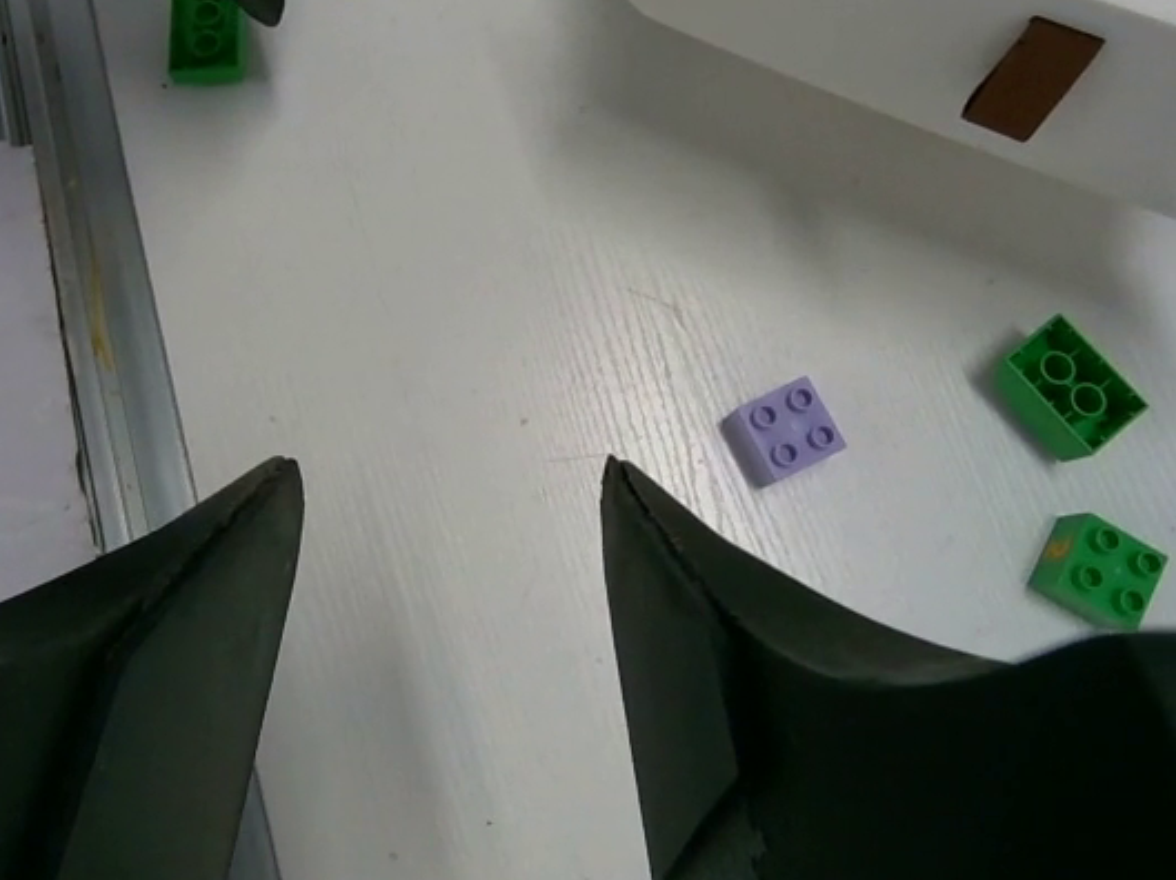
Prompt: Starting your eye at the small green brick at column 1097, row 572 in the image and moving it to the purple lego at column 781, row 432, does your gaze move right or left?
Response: Left.

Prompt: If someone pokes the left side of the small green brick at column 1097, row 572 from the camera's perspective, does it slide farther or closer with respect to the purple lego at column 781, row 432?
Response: Farther.

